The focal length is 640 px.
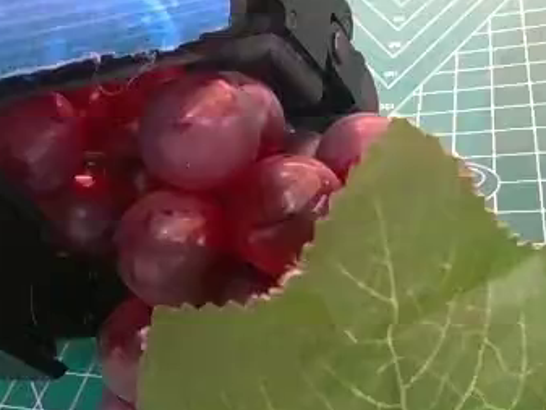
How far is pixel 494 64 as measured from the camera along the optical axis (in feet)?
0.621

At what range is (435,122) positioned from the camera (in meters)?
0.175

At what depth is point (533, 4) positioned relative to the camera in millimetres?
209

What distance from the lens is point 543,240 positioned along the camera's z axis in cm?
13.5

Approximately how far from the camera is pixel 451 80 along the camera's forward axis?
18.9 centimetres

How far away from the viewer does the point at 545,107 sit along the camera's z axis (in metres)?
0.168

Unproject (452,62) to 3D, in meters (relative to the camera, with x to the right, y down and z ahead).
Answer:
(0.055, -0.044, 0.195)

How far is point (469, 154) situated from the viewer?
0.529 ft

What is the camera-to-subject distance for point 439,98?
18.3 cm
